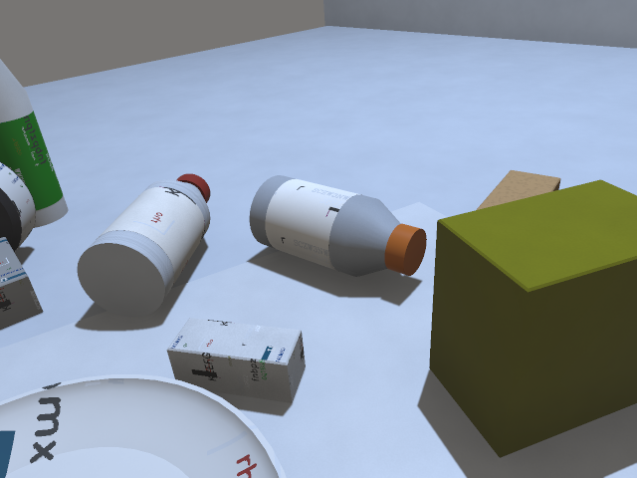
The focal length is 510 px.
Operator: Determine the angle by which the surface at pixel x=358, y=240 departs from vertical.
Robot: about 23 deg
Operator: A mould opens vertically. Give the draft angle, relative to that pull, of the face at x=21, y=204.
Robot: about 3 deg
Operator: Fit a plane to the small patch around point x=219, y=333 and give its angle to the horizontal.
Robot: about 0 deg
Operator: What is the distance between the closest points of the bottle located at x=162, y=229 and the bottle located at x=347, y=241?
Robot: about 0.035 metres
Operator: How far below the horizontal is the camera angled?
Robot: about 30 deg
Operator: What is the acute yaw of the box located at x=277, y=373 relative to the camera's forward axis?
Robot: about 74 deg
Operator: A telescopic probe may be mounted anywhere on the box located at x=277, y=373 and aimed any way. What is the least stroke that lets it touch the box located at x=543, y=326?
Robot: about 0.064 metres
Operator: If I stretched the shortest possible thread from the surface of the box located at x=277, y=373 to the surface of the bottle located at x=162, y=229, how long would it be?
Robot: about 0.040 metres
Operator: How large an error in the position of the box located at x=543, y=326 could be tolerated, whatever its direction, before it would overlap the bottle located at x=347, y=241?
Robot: about 0.058 metres
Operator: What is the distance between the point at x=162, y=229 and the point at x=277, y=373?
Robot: about 0.130 metres
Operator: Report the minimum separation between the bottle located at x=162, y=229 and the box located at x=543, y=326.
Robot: about 0.156 metres
